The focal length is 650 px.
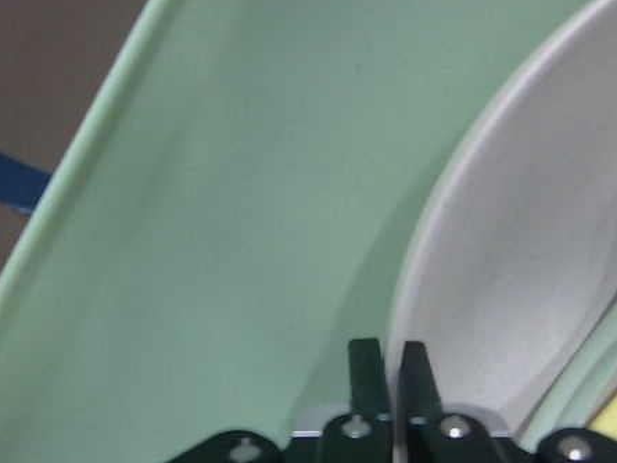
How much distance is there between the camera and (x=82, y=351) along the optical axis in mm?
152

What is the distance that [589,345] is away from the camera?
0.179 meters

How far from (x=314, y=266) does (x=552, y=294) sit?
65 millimetres

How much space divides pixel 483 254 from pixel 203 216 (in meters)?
0.068

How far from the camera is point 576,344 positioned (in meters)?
0.178

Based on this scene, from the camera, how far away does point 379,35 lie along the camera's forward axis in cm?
15.5

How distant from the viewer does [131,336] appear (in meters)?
0.155

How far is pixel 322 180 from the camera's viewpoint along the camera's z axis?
161 mm

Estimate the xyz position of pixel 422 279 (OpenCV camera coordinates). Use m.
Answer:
(0.026, 0.011, 0.149)

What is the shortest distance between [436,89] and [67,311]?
10.3 cm

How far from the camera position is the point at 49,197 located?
14.0cm

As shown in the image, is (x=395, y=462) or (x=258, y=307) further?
(x=258, y=307)

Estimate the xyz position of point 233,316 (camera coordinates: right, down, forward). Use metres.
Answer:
(-0.018, 0.021, 0.162)

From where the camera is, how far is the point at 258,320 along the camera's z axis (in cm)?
16.5

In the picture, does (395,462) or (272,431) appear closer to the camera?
(395,462)

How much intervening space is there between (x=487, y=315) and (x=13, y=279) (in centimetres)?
11.2

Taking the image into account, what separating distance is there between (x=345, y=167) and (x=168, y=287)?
0.052 metres

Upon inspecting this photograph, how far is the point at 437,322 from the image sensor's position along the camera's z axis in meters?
0.158

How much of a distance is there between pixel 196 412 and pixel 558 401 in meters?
0.100

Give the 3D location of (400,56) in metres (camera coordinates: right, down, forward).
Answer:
(0.023, -0.043, 0.159)

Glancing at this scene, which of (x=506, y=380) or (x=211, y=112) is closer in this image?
(x=211, y=112)
